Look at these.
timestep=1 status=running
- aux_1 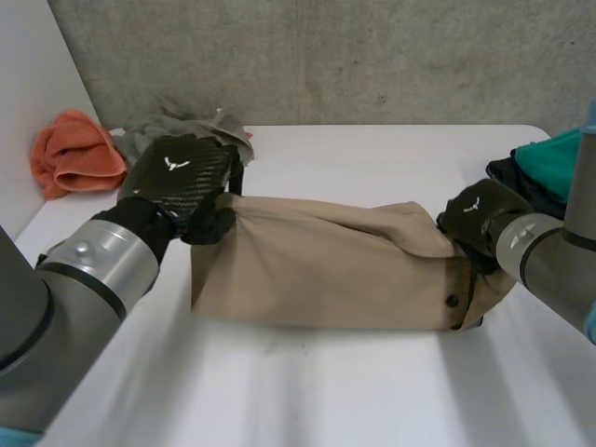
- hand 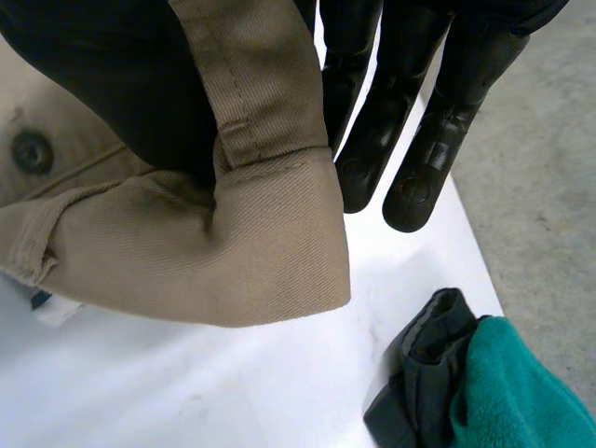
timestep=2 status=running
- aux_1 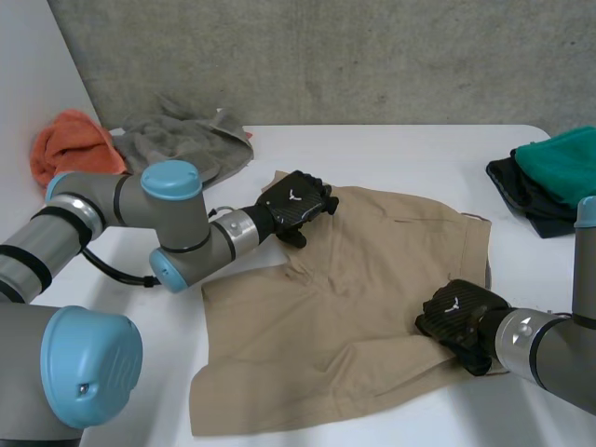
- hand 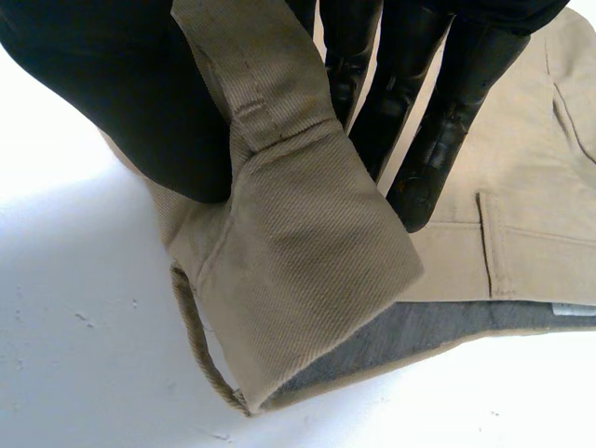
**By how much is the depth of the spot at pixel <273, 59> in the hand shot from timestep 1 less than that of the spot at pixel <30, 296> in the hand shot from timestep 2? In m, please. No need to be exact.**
0.04

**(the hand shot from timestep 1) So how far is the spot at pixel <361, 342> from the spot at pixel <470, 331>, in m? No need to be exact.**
0.14

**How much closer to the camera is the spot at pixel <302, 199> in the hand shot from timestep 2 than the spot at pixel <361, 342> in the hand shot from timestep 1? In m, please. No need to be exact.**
0.27

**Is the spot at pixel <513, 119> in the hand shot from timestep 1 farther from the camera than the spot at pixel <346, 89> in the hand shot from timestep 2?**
Yes

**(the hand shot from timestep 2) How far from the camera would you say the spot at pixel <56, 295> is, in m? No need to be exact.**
0.12

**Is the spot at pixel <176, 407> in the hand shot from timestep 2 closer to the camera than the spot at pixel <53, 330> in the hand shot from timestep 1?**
Yes

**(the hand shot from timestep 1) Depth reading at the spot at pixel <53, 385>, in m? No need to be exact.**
0.18

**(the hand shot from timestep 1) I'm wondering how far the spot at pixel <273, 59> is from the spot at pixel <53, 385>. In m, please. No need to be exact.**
0.19

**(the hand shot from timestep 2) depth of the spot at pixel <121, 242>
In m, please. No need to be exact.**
0.13

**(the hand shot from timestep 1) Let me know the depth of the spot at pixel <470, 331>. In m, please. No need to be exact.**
0.41

